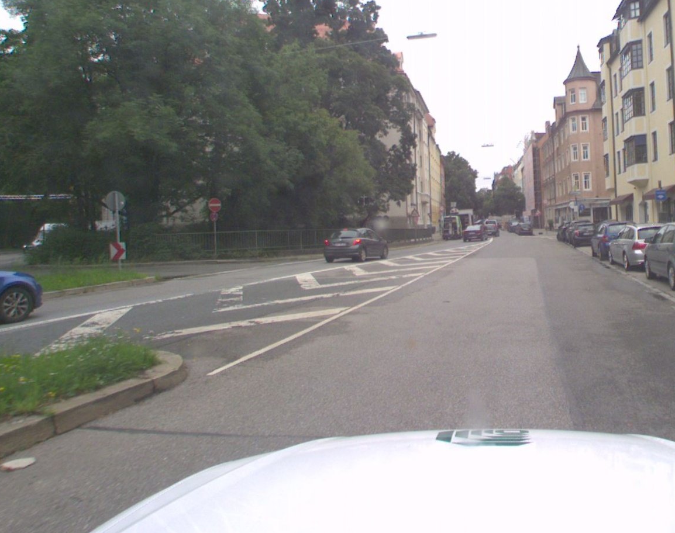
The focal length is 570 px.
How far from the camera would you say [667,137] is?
29956mm

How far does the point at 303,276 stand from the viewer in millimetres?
18500

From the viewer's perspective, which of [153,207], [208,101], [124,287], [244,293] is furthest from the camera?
[153,207]

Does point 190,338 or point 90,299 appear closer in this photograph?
point 190,338

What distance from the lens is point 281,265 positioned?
83.0 feet

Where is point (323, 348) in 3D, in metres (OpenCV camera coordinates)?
(-0.09, 0.98, 7.30)

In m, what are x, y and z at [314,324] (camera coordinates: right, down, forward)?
(-0.26, 0.86, 9.22)

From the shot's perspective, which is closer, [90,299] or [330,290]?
[330,290]

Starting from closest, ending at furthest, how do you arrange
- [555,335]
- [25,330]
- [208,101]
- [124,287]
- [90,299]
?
1. [555,335]
2. [25,330]
3. [90,299]
4. [124,287]
5. [208,101]

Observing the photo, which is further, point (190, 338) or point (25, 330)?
point (25, 330)

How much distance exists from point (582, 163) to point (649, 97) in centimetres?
2812

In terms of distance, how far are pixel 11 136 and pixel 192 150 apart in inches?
297

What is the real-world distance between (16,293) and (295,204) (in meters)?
27.9

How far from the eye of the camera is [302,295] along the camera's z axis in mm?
13424

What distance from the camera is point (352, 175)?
3581cm

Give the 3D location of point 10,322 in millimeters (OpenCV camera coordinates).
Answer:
(-5508, 901, 11882)

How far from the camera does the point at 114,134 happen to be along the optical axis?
79.5 ft

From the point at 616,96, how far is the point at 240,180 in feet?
105

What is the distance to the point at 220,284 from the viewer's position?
17.5 meters

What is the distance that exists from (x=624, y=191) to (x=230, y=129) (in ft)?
102

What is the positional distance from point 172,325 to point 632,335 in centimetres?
704

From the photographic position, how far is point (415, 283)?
1467cm

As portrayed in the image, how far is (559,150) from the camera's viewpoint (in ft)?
235
